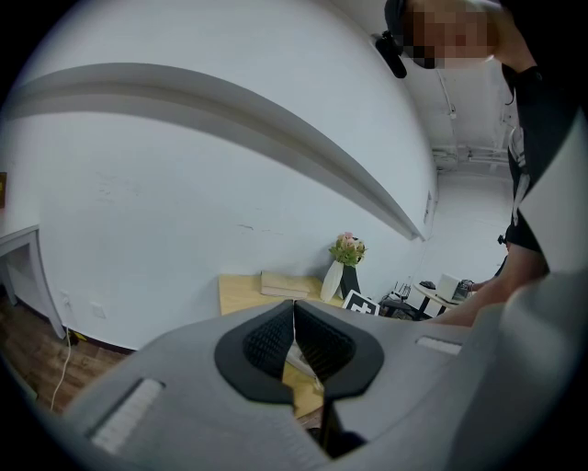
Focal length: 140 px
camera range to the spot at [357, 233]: 1.133 meters
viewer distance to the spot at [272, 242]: 0.745 meters
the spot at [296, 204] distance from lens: 0.766 meters
